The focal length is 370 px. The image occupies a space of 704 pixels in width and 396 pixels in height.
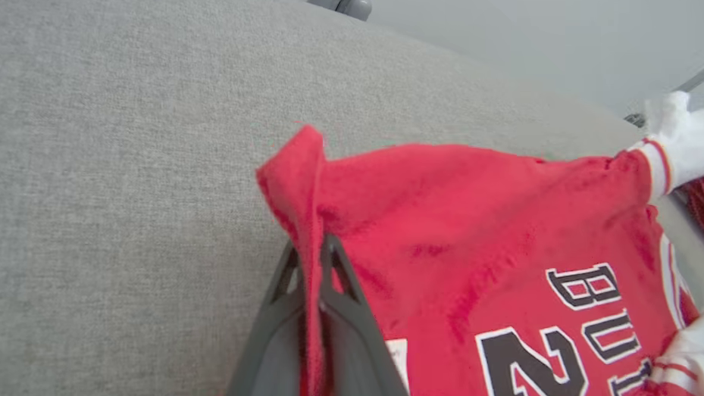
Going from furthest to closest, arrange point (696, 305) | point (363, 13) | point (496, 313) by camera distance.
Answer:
point (363, 13) → point (696, 305) → point (496, 313)

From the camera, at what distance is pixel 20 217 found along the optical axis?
0.121m

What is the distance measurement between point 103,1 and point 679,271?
504 mm

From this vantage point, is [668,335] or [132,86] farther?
[668,335]

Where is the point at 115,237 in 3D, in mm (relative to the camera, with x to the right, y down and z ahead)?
(-90, 15, 133)

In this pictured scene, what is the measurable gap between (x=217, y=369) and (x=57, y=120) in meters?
0.123

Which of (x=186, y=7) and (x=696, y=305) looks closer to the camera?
(x=186, y=7)

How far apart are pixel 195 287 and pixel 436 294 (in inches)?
4.34

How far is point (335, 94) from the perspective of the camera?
0.245 m

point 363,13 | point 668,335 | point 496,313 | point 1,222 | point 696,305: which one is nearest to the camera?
point 1,222

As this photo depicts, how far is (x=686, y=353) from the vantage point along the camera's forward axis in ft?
0.800

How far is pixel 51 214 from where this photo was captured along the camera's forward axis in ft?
0.416

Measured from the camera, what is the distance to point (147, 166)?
155 millimetres

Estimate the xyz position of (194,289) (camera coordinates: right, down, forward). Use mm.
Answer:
(-61, 35, 137)

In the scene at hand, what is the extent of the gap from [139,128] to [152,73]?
0.040 meters

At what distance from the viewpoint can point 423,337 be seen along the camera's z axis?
0.170 meters

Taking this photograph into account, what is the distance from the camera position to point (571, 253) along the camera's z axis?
9.99 inches

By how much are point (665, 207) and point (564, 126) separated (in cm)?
15.5

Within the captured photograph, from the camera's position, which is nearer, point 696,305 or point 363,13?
point 696,305

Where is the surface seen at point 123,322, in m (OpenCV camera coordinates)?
(-0.079, 0.043, 0.120)

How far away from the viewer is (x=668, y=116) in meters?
0.268

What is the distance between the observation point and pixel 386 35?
13.68 inches

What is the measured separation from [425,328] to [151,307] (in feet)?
0.386
